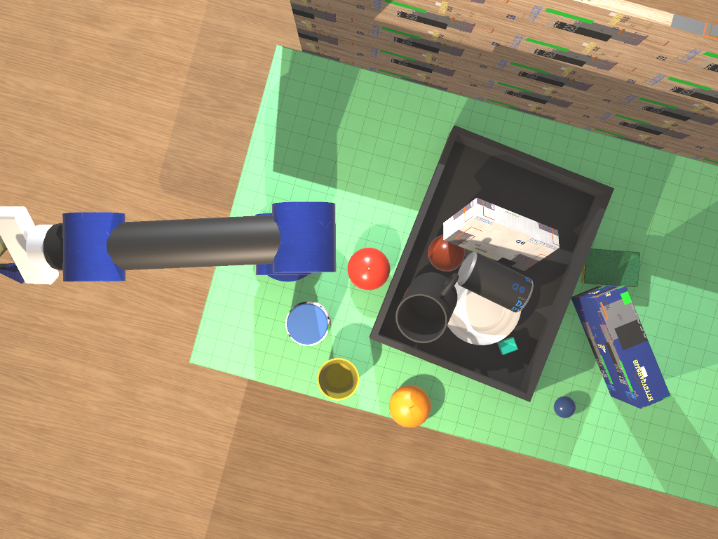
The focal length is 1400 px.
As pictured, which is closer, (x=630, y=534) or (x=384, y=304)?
(x=384, y=304)

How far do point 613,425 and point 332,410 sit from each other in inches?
41.05

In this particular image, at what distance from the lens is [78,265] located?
2.115m

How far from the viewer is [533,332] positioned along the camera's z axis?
256.0 centimetres

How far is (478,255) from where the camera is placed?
2.445 metres

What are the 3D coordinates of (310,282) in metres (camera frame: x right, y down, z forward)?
(-0.089, 0.024, 2.565)

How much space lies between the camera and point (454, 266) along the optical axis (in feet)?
8.234

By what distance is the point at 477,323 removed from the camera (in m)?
2.530

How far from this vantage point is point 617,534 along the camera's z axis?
3.450m

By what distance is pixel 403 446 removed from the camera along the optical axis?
345.4 cm

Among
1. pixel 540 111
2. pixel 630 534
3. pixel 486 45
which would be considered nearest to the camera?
pixel 486 45

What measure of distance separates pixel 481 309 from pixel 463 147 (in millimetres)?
298

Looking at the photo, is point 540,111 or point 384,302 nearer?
point 384,302

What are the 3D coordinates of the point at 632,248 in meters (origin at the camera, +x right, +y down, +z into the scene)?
(0.499, -0.038, 2.565)

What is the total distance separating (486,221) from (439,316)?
0.198m

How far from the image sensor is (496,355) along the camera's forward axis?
2559mm

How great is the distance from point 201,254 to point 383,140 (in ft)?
1.899
